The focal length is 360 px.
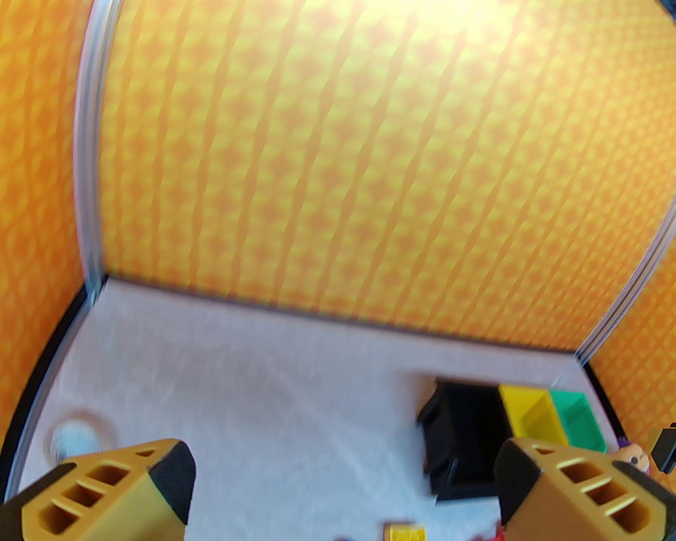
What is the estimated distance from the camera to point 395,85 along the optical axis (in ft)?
1.41

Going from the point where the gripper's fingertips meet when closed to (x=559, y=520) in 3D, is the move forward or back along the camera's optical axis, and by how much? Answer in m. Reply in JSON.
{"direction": "back", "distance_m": 0.040}

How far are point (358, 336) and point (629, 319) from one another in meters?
0.74

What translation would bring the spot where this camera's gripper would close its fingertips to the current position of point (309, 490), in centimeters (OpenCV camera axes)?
(-2.9, 20.7, 28.8)

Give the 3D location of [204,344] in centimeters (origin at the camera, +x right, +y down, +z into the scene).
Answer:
(-20.2, 9.2, 51.1)

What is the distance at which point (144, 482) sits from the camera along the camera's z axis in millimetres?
62

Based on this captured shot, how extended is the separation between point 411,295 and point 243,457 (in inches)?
16.23

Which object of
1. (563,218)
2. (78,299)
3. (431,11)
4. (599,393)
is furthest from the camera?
(599,393)

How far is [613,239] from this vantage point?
597 mm

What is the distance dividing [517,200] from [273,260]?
0.43 metres

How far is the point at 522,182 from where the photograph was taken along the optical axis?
0.52m

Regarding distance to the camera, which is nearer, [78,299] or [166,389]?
[166,389]

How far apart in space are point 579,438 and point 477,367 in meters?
0.27

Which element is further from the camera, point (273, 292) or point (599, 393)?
point (599, 393)

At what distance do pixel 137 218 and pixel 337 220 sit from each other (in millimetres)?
337

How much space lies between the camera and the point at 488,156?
49.7cm

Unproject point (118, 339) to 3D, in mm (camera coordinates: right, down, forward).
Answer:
(-334, 84, 458)

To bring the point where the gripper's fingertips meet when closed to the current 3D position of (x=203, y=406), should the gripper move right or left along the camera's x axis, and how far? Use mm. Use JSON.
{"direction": "left", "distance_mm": 173}

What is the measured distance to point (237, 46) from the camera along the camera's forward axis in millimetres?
380

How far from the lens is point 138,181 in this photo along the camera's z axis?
0.48 meters

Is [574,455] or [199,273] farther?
[199,273]

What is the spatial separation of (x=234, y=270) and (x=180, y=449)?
532 millimetres

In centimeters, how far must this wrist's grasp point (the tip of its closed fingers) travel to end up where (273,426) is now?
38.5

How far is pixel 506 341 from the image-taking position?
0.75 metres

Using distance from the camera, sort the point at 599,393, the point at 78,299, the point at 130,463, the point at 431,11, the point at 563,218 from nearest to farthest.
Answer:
the point at 130,463 → the point at 431,11 → the point at 78,299 → the point at 563,218 → the point at 599,393

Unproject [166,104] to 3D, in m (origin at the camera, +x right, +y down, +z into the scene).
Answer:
(-0.247, -0.259, 0.415)

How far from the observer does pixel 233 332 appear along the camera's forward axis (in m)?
0.55
